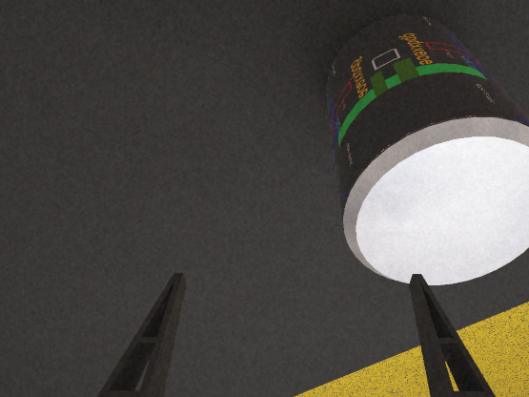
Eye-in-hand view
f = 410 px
[INFO] the can seen at (434, 156) forward separation from the gripper tips along the tool axis: 0.9 in
[INFO] gripper-closest of the point at (224, 10) and the point at (11, 260): the point at (224, 10)
[INFO] the point at (23, 219) separation from fingertips: 9.7 in
[INFO] lateral gap from the jaws to the can seen at (434, 156): right: 1.6 in
